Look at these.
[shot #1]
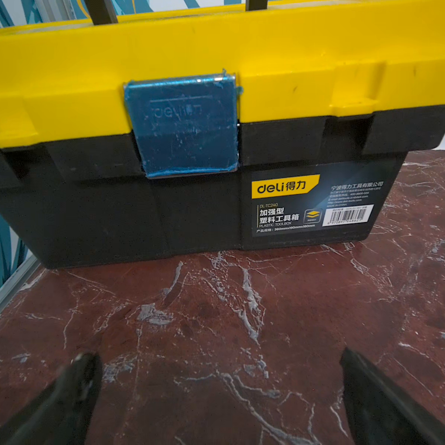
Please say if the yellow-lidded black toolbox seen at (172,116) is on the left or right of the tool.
That's left.
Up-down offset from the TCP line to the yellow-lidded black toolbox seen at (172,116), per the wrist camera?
That's 2.9 inches up, gripper frame.
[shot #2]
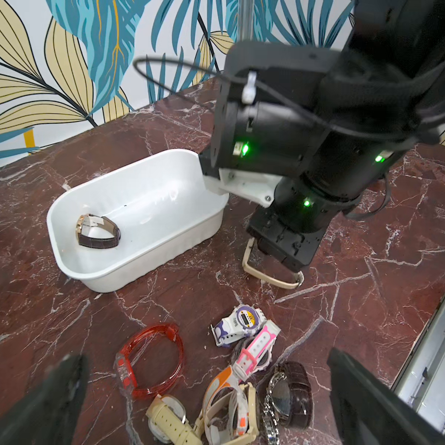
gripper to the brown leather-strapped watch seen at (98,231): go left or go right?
left
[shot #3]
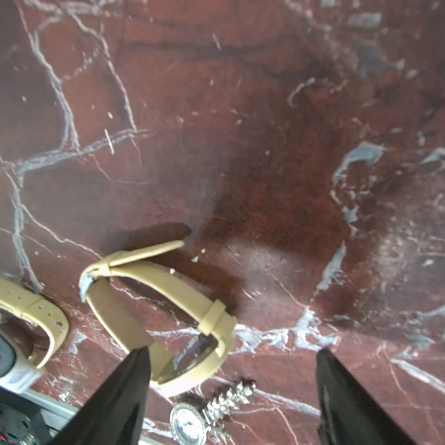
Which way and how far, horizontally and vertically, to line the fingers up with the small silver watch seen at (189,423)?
1.0 inches left and 3.5 inches down to line up with the small silver watch seen at (189,423).
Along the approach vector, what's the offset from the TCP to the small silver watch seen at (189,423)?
0.9 inches from the fingertips.
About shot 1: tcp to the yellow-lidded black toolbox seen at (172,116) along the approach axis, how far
Estimated 3.8 inches.
